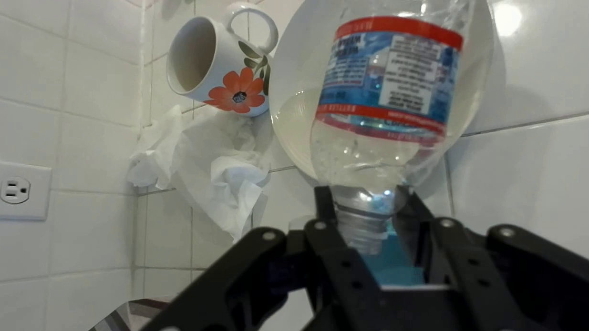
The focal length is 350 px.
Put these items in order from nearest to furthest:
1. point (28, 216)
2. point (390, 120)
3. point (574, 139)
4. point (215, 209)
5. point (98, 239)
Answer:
point (390, 120)
point (574, 139)
point (215, 209)
point (28, 216)
point (98, 239)

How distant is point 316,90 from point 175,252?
0.298 meters

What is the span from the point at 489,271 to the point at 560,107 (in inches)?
8.46

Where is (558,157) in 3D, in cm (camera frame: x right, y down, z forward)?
(18.4, -0.5, 24.1)

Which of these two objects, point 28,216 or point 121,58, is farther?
point 121,58

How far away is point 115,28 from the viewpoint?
1.911 feet

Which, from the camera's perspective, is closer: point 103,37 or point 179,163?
point 179,163

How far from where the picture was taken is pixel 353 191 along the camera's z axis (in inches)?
5.87

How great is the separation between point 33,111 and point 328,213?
49.1 centimetres

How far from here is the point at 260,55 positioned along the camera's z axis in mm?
379

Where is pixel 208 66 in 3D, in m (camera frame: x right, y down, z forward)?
(-0.097, -0.112, 0.398)

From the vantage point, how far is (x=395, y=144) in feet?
0.460

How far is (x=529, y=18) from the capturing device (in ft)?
0.865

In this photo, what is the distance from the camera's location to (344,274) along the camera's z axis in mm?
92

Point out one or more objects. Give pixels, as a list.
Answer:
- clear plastic bottle [389, 82]

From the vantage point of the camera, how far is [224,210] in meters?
0.401

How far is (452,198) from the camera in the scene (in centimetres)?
27.9

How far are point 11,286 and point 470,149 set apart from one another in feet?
1.678
